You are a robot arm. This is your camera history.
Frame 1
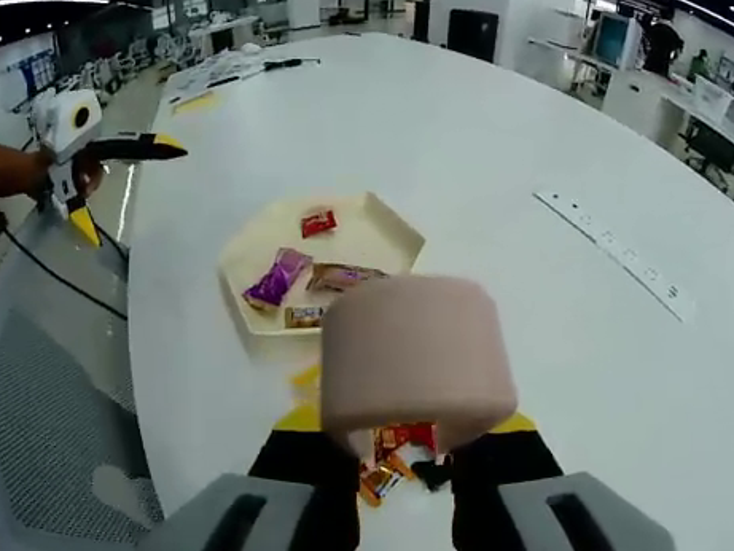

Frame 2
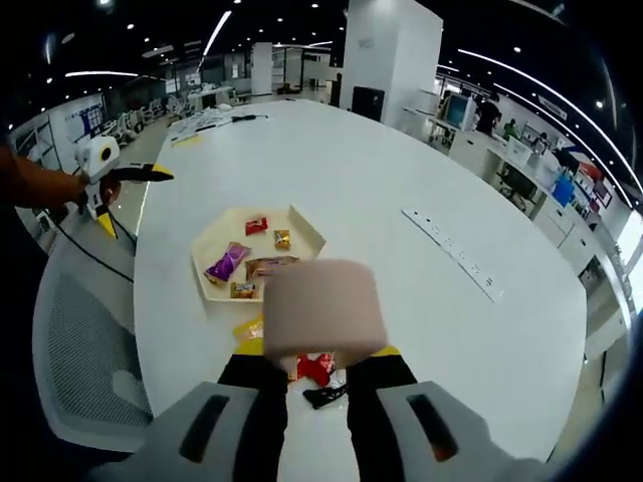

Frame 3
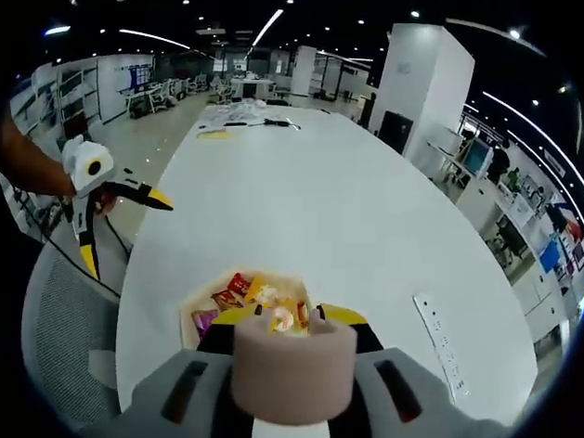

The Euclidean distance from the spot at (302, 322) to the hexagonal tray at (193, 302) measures 17 cm.
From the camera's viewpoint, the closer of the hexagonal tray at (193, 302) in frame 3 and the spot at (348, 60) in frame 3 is the hexagonal tray at (193, 302) in frame 3.
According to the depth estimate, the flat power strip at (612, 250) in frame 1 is 36 cm from the camera.
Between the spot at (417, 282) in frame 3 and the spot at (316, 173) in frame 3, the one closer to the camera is the spot at (417, 282) in frame 3.
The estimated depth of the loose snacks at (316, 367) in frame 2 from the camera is 22 cm.
